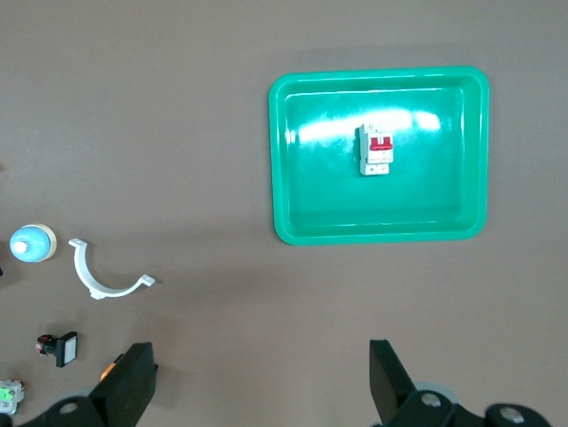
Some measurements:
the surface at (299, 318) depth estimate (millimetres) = 625
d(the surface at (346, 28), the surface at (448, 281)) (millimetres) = 439
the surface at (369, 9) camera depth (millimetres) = 558
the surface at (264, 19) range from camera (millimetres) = 565
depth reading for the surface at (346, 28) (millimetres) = 563
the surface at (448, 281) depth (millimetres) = 608
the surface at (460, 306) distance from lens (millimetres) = 613
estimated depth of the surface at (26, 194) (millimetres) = 614
